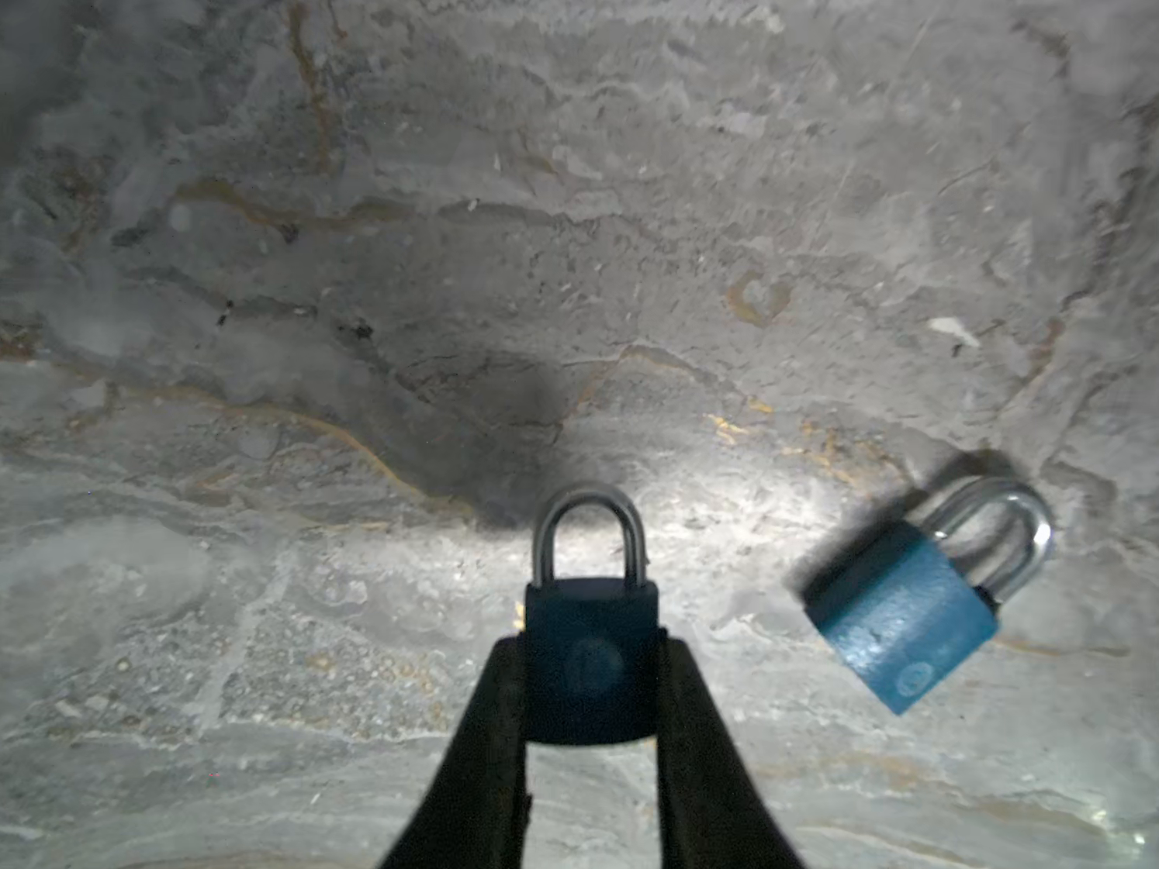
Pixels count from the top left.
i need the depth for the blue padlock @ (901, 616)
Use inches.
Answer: around 5.0 in
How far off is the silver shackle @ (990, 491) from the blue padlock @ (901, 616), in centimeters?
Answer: around 3.6 cm
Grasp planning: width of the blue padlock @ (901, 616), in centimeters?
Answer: around 3.5 cm
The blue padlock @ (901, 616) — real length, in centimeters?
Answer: around 6.1 cm
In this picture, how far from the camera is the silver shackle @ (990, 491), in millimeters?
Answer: around 127 mm
